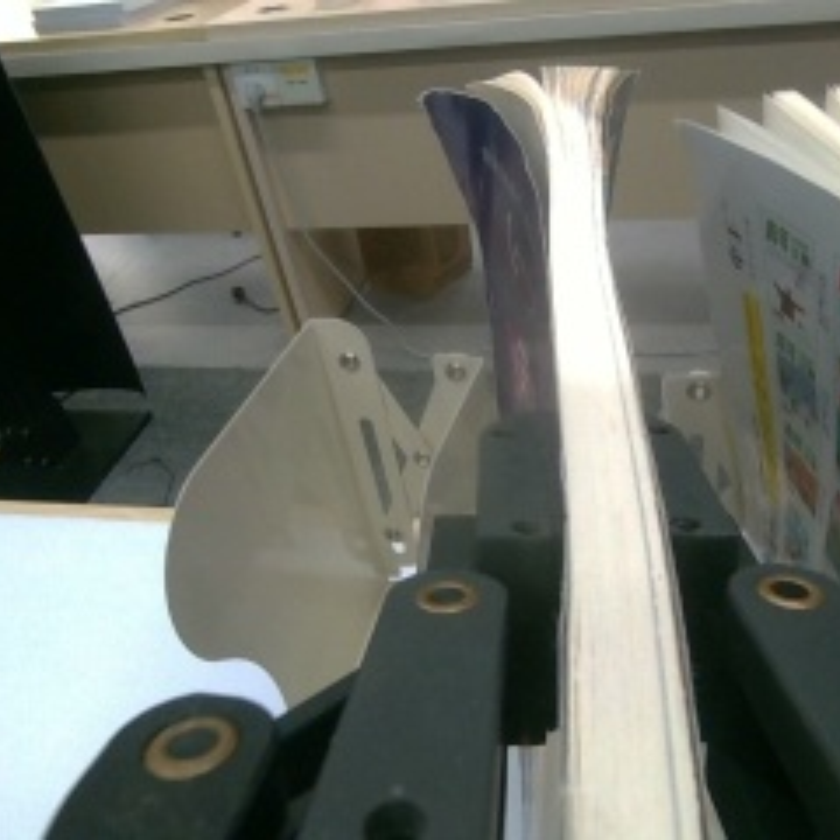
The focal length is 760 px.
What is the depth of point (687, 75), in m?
1.317
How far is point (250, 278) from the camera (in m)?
2.166
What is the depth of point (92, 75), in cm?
145.9
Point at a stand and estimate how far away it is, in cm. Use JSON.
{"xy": [306, 491], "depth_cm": 33.0}
